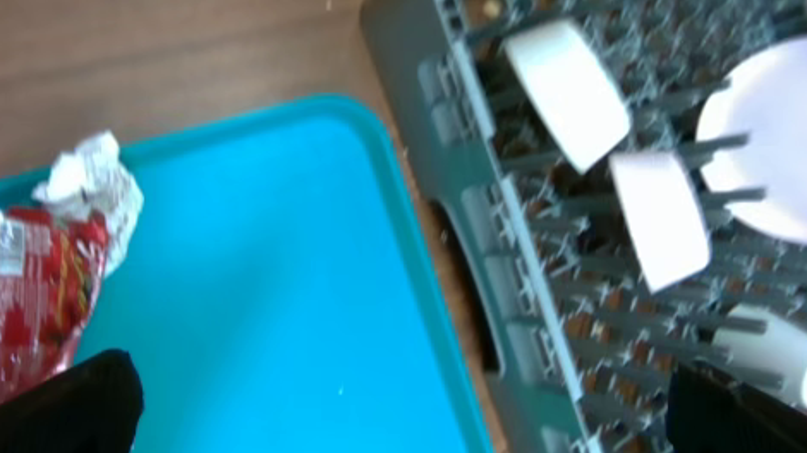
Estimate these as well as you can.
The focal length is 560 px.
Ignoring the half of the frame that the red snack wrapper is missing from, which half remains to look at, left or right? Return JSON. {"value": "left"}
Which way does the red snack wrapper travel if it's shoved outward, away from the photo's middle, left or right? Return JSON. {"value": "left"}
